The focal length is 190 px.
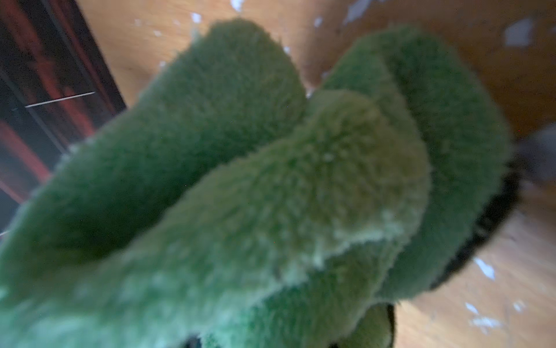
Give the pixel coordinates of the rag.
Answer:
(270, 195)

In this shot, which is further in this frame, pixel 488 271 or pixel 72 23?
pixel 72 23

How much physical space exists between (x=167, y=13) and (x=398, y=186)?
0.692 ft

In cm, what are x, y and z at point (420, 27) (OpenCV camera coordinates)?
(4.7, -4.5, 6.4)

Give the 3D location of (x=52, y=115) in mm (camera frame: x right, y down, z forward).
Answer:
(-521, -121, 444)

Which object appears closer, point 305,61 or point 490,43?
point 490,43

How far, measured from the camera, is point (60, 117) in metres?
0.454

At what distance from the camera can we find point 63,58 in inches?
16.70

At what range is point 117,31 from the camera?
0.895 feet

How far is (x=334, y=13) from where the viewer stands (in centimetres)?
7.8

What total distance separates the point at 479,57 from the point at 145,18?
26.5cm

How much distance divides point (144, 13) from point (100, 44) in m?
0.289

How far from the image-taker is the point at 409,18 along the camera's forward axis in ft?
0.215

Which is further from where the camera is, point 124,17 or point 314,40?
point 124,17

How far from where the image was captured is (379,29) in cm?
7.1

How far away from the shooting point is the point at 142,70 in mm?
268

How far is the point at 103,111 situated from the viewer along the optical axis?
1.665ft
